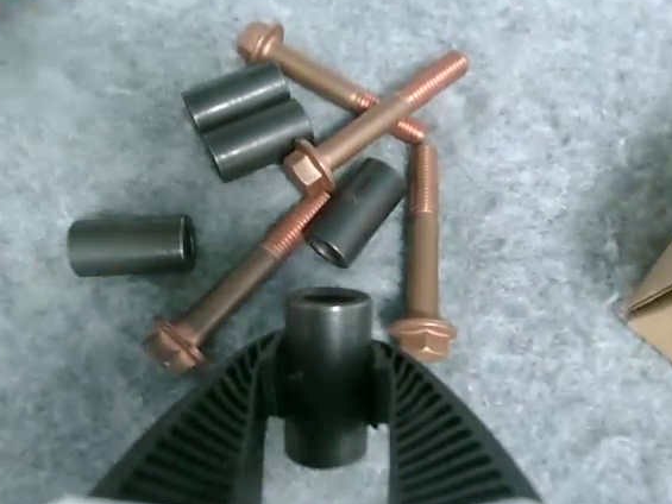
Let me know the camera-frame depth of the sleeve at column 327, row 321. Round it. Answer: 12cm
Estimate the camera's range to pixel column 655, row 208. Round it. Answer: 19cm
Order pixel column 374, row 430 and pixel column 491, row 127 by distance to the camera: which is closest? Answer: Pixel column 374, row 430
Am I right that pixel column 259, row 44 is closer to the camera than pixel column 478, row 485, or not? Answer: No
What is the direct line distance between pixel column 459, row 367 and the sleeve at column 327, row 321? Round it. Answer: 7cm
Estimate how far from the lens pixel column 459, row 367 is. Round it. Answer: 16cm
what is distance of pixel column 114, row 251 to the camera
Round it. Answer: 16cm
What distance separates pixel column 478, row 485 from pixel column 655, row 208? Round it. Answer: 15cm
